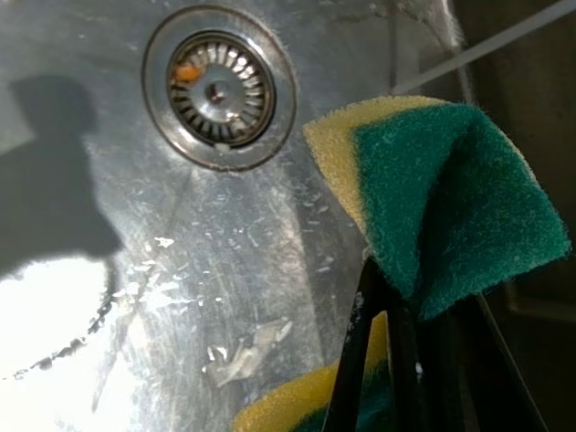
The drain near x=216, y=73 doesn't move. Which direction in the frame, up or down, does the sponge near x=427, y=173 have to travel to reach it?
=> up
Would a person carrying the sponge near x=427, y=173 over to the drain near x=216, y=73 have to move it toward the right or the left side of the photo?
=> left
Is a gripper opening of 300 mm too small to fit around the drain near x=216, y=73?
=> no
To be at the drain near x=216, y=73, must the sponge near x=427, y=173 go farther from the camera or closer to it?
=> farther
